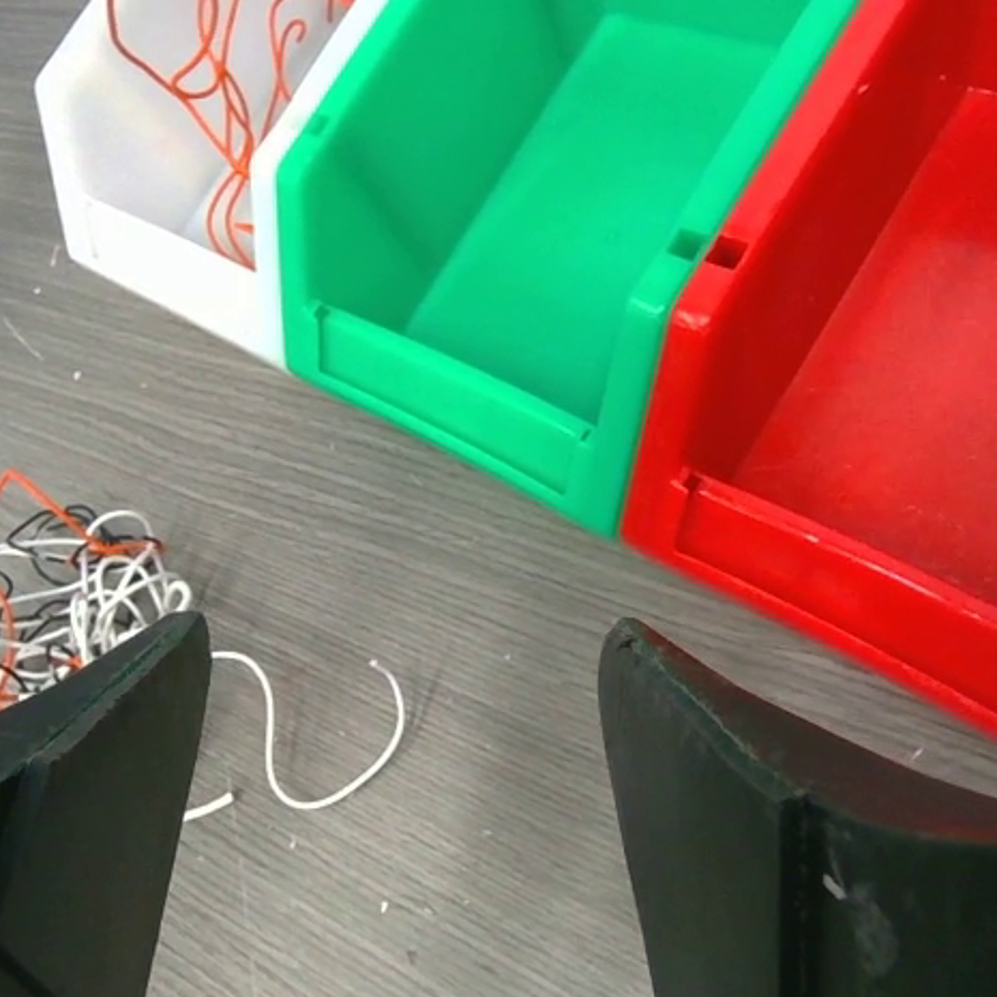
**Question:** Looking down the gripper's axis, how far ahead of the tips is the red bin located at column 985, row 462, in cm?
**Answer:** 8.1 cm

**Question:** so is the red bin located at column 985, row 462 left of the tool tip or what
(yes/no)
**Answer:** no

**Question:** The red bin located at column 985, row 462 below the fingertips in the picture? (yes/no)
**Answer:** no

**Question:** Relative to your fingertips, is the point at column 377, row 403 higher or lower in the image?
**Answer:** higher

